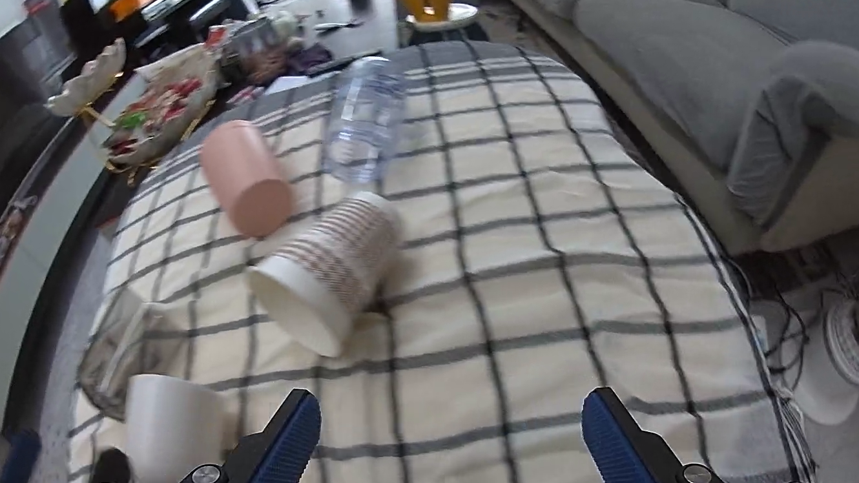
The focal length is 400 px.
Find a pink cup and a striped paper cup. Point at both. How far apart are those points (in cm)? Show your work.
Pink cup: at (247, 176), depth: about 27.2 cm
Striped paper cup: at (327, 270), depth: about 20.5 cm
Difference in the image plane: about 12.1 cm
Depth difference = 27.2 - 20.5 = 6.7 cm
Distance = sqrt(difference in the image plane^2 + depth difference^2) = sqrt(12.1^2 + 6.7^2) = 13.8 cm
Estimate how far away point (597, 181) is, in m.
0.289
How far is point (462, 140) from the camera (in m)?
0.338
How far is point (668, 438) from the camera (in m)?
0.182
